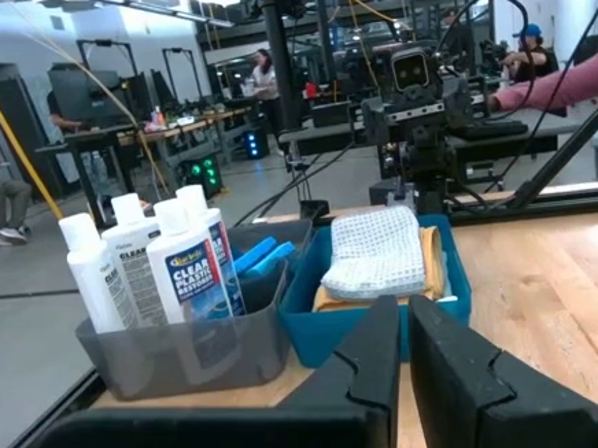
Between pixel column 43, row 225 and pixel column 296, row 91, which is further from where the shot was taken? pixel column 43, row 225
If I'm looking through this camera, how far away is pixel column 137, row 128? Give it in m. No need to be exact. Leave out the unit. 4.1
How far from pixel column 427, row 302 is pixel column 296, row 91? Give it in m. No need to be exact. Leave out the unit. 1.2
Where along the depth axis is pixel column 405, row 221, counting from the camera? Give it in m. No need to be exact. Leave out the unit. 0.5
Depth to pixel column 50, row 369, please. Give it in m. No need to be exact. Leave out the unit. 2.3
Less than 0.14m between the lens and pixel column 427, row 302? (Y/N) Y.
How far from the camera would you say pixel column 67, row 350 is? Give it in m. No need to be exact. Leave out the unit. 2.5
